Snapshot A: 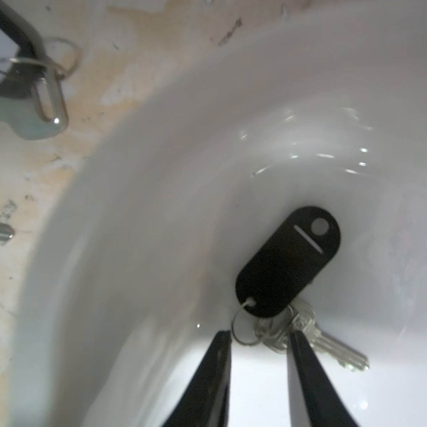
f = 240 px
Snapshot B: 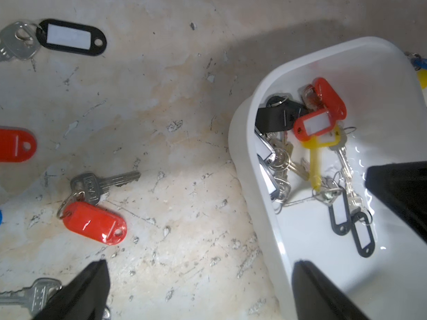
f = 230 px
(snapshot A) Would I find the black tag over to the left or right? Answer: right
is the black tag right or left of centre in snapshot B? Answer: left
